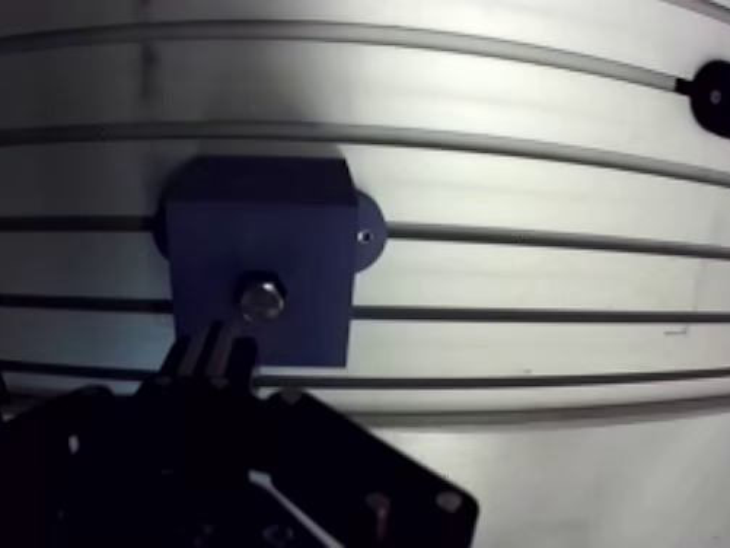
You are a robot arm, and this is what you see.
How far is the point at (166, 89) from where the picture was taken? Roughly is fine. The depth is 25 centimetres.
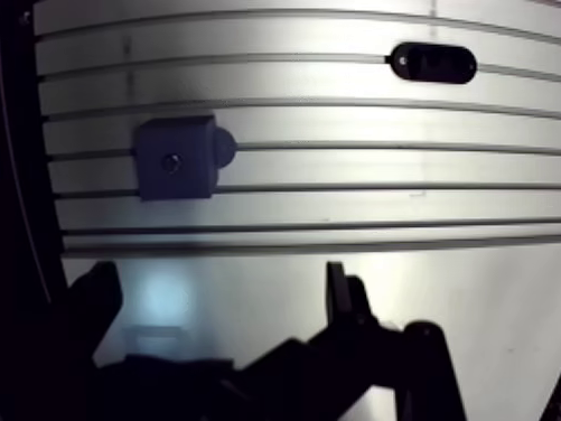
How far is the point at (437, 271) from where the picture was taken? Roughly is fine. The depth is 53 centimetres.
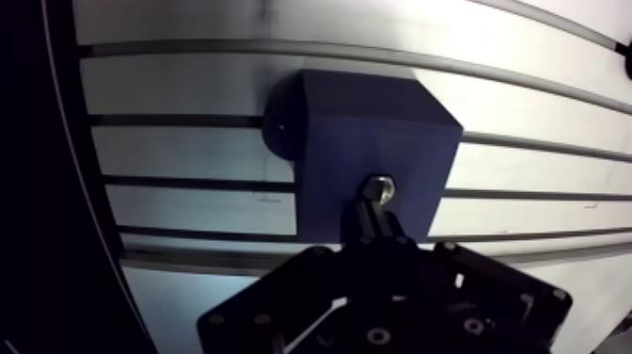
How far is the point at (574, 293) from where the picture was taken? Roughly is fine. The depth is 36 centimetres.
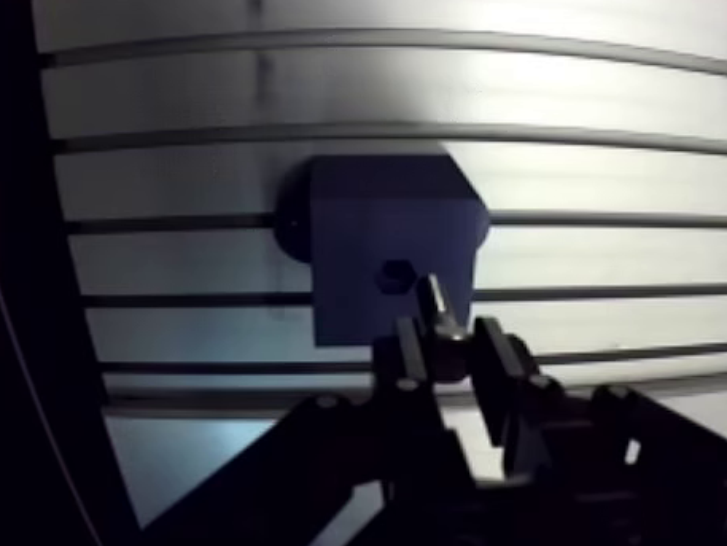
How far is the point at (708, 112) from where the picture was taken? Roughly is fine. The depth is 32 centimetres.
